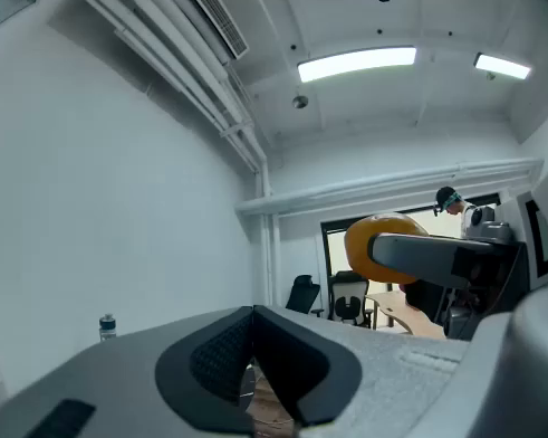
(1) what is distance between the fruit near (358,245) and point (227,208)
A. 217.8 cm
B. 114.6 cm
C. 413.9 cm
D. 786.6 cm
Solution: A
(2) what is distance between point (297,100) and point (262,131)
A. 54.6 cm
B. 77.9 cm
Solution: B
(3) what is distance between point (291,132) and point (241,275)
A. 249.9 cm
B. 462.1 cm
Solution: A
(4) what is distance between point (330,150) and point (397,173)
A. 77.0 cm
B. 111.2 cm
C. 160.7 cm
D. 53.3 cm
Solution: B
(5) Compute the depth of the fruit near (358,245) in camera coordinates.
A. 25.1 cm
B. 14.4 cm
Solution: B
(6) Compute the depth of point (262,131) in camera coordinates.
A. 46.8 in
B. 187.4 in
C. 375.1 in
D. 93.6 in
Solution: D
